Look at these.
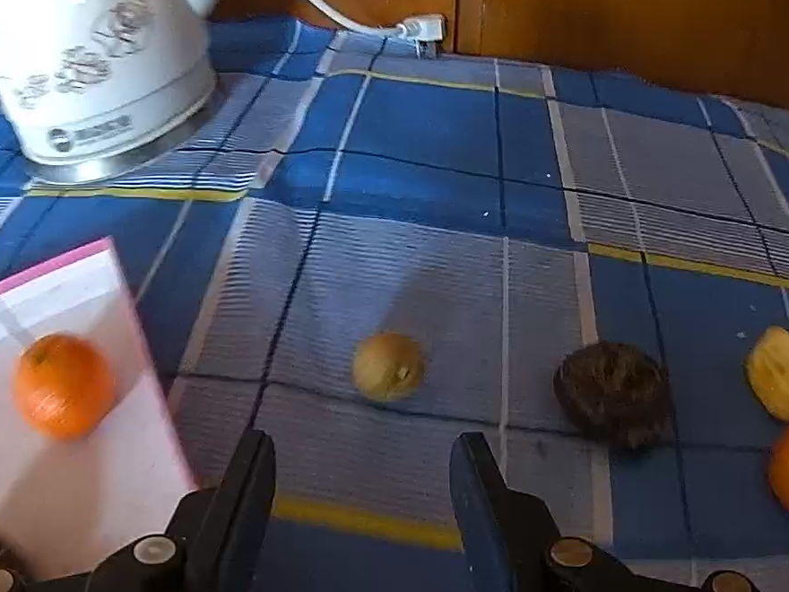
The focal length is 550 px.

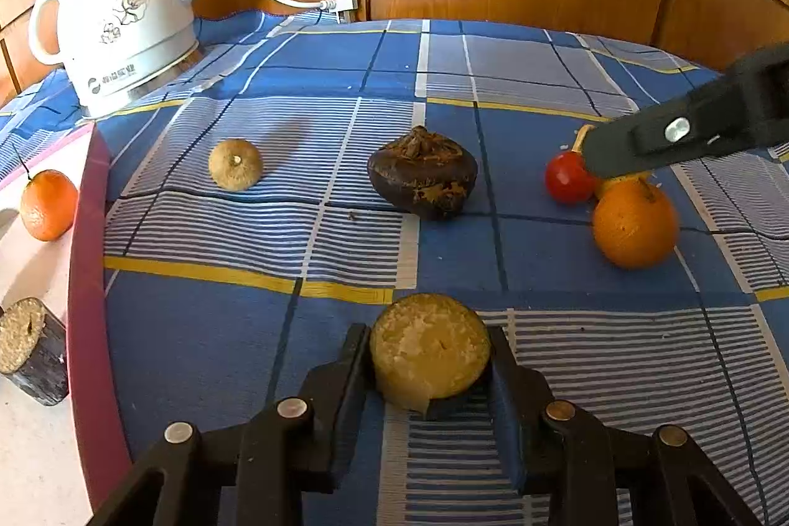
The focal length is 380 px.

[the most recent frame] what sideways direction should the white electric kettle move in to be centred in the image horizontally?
right

